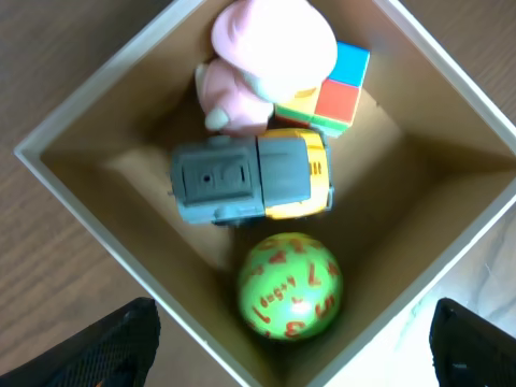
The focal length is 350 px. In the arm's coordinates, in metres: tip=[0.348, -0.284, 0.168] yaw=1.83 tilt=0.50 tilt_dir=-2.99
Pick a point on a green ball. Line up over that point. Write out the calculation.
Green ball: at (289, 277)
Where the gripper would land: (276, 259)
Error right in the image: about 0.007 m
Error up in the image: about -0.010 m
Image right, in the arm's axes = (cos(yaw), sin(yaw)) = (cos(1.83), sin(1.83)) = (-0.256, 0.967)
Image up, in the arm's axes = (-sin(yaw), cos(yaw)) = (-0.967, -0.256)
Move = error right * image right + error up * image up = 0.007 * (-0.256, 0.967) + (-0.010) * (-0.967, -0.256) = (0.008, 0.009) m
New position = tip + move = (0.348, -0.284) + (0.008, 0.009) = (0.356, -0.275) m
Length of the move = sqrt(0.008^2 + 0.009^2) = 0.012 m
Lined up to begin with (within 0.02 m)? 0.012 < 0.02, so yes
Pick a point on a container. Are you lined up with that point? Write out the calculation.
Container: at (438, 165)
Where the gripper would land: (276, 259)
Error right in the image: about 0.125 m
Error up in the image: about 0.064 m
Image right, in the arm's axes = (cos(yaw), sin(yaw)) = (cos(1.83), sin(1.83)) = (-0.256, 0.967)
Image up, in the arm's axes = (-sin(yaw), cos(yaw)) = (-0.967, -0.256)
Move = error right * image right + error up * image up = 0.125 * (-0.256, 0.967) + 0.064 * (-0.967, -0.256) = (-0.094, 0.104) m
New position = tip + move = (0.348, -0.284) + (-0.094, 0.104) = (0.254, -0.180) m
Length of the move = sqrt((-0.094)^2 + 0.104^2) = 0.140 m
Lined up (within 0.02 m)? 0.140 >= 0.02, so no
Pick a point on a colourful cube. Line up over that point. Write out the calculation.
Colourful cube: at (323, 106)
Where the gripper would land: (276, 259)
Error right in the image: about 0.028 m
Error up in the image: about 0.093 m
Image right, in the arm's axes = (cos(yaw), sin(yaw)) = (cos(1.83), sin(1.83)) = (-0.256, 0.967)
Image up, in the arm's axes = (-sin(yaw), cos(yaw)) = (-0.967, -0.256)
Move = error right * image right + error up * image up = 0.028 * (-0.256, 0.967) + 0.093 * (-0.967, -0.256) = (-0.097, 0.003) m
New position = tip + move = (0.348, -0.284) + (-0.097, 0.003) = (0.251, -0.281) m
Length of the move = sqrt((-0.097)^2 + 0.003^2) = 0.097 m
Lined up to begin with (within 0.02 m)? 0.097 >= 0.02, so no
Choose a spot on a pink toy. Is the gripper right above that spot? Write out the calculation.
Pink toy: at (272, 33)
Where the gripper would land: (276, 259)
Error right in the image: about -0.004 m
Error up in the image: about 0.117 m
Image right, in the arm's axes = (cos(yaw), sin(yaw)) = (cos(1.83), sin(1.83)) = (-0.256, 0.967)
Image up, in the arm's axes = (-sin(yaw), cos(yaw)) = (-0.967, -0.256)
Move = error right * image right + error up * image up = -0.004 * (-0.256, 0.967) + 0.117 * (-0.967, -0.256) = (-0.112, -0.034) m
New position = tip + move = (0.348, -0.284) + (-0.112, -0.034) = (0.236, -0.318) m
Length of the move = sqrt((-0.112)^2 + (-0.034)^2) = 0.117 m
Lined up (within 0.02 m)? 0.117 >= 0.02, so no
